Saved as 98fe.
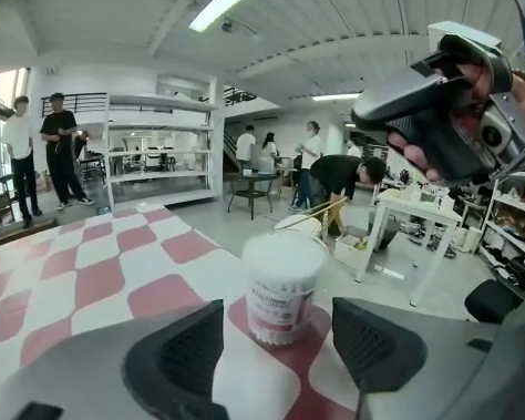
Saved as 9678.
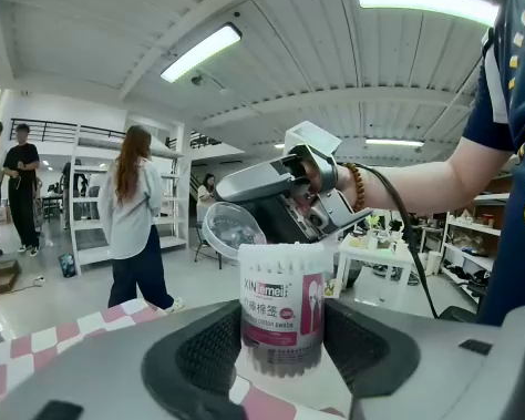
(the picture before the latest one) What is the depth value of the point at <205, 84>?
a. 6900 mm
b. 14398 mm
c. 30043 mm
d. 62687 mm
a
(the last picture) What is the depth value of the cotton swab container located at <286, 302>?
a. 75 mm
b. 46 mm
a
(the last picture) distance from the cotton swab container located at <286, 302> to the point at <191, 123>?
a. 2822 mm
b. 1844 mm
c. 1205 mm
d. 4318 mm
d
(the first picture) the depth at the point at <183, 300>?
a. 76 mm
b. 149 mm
b
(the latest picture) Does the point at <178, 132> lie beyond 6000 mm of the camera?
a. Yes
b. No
b
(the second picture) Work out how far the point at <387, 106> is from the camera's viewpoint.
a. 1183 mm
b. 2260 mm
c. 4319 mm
b
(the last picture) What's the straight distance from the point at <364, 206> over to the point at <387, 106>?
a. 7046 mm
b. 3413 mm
b
